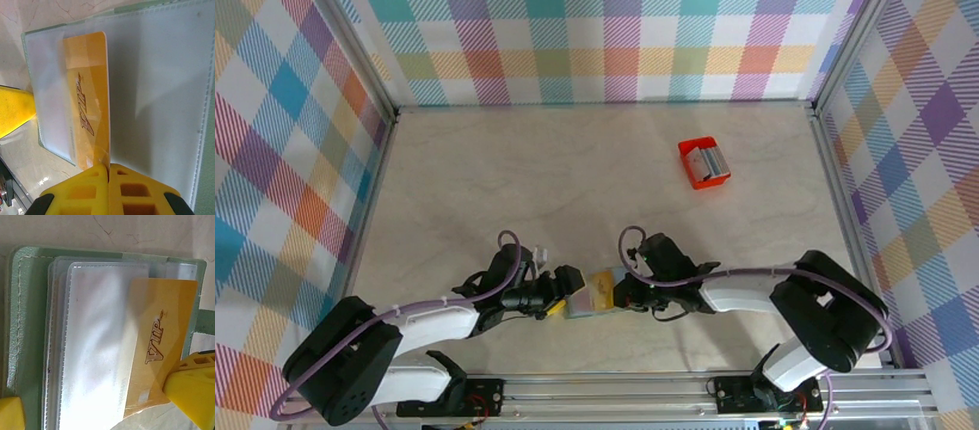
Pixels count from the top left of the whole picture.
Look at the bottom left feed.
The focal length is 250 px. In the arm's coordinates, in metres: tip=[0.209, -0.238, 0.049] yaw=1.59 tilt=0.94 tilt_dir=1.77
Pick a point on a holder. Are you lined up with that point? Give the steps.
Holder: pixel (24, 353)
Spot straight below the gripper: (80, 389)
Offset right in the image: about -0.019 m
Offset up in the image: about 0.022 m
Image right, in the arm's axes = (cos(yaw), sin(yaw)) = (cos(1.59), sin(1.59)) = (-0.019, 1.000)
Image up, in the arm's axes = (-sin(yaw), cos(yaw)) = (-1.000, -0.019)
Move = offset right * image right + offset up * image up = -0.019 * (-0.019, 1.000) + 0.022 * (-1.000, -0.019) = (-0.022, -0.019) m
Target = tip + move = (0.209, -0.238) + (-0.022, -0.019) = (0.187, -0.257) m
Distance to move = sqrt((-0.022)^2 + (-0.019)^2) = 0.029 m
Lined up (within 0.02 m)? 0.029 >= 0.02, so no
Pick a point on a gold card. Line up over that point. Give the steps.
Gold card: pixel (163, 334)
Spot straight below the gripper: (80, 389)
Offset right in the image: about 0.062 m
Offset up in the image: about 0.007 m
Image right, in the arm's axes = (cos(yaw), sin(yaw)) = (cos(1.59), sin(1.59)) = (-0.019, 1.000)
Image up, in the arm's axes = (-sin(yaw), cos(yaw)) = (-1.000, -0.019)
Move = offset right * image right + offset up * image up = 0.062 * (-0.019, 1.000) + 0.007 * (-1.000, -0.019) = (-0.008, 0.062) m
Target = tip + move = (0.209, -0.238) + (-0.008, 0.062) = (0.201, -0.176) m
Distance to move = sqrt((-0.008)^2 + 0.062^2) = 0.063 m
Lined up before the move (within 0.02 m)? 0.063 >= 0.02, so no
